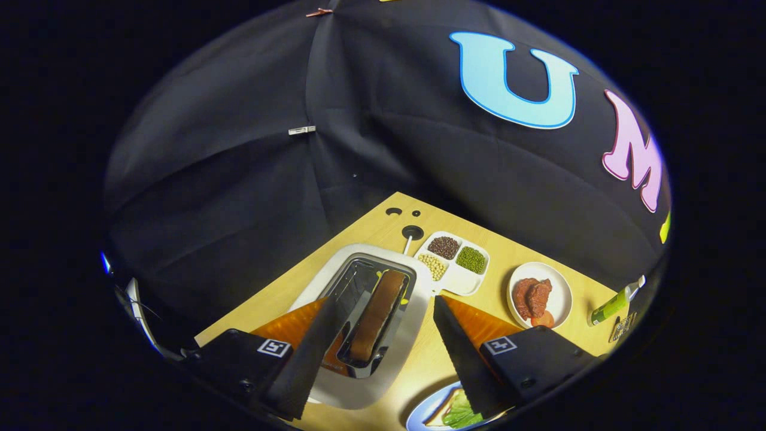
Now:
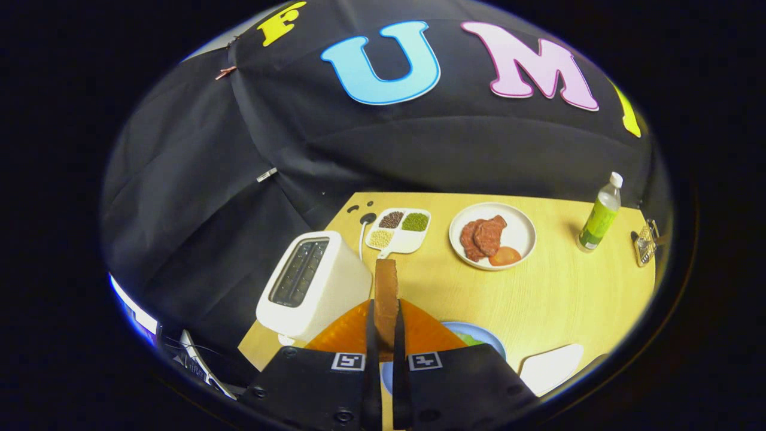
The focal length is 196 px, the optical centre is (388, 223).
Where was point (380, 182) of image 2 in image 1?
[428, 191]
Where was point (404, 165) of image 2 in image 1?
[474, 186]
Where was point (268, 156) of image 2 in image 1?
[314, 110]
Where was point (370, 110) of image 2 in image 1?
[475, 114]
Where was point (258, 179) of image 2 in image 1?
[290, 132]
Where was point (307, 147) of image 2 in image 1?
[367, 119]
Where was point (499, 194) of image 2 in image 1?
[547, 255]
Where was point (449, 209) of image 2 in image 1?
[503, 256]
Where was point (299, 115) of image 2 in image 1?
[381, 80]
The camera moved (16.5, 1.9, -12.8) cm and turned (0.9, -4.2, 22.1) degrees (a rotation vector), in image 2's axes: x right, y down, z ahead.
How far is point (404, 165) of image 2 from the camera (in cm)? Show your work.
Same point in image 1: (474, 186)
Lens distortion: too large to triangulate
Depth: about 62.2 cm
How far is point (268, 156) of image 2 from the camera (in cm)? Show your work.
Same point in image 1: (314, 110)
Lens distortion: too large to triangulate
Depth: about 74.6 cm
